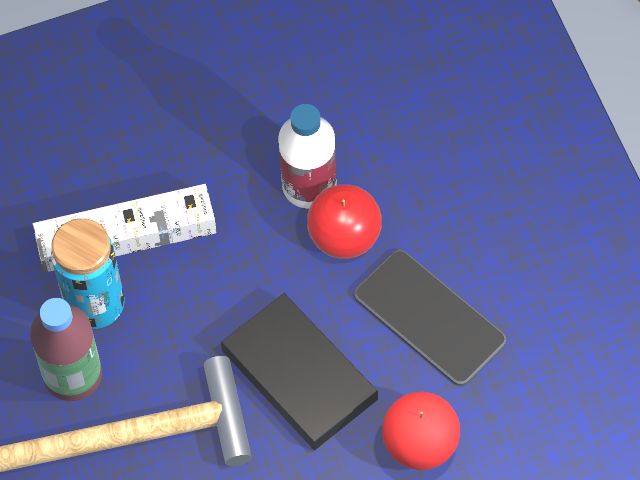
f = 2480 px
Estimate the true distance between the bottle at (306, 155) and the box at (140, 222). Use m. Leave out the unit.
0.19
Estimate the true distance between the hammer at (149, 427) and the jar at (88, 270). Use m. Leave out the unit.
0.17
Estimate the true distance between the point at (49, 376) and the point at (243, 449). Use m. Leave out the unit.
0.21
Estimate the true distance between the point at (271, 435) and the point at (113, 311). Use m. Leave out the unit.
0.21
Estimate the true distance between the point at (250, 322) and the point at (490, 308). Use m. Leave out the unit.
0.25
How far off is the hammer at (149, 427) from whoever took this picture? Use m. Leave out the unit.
2.47
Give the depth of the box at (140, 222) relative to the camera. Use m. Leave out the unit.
2.56
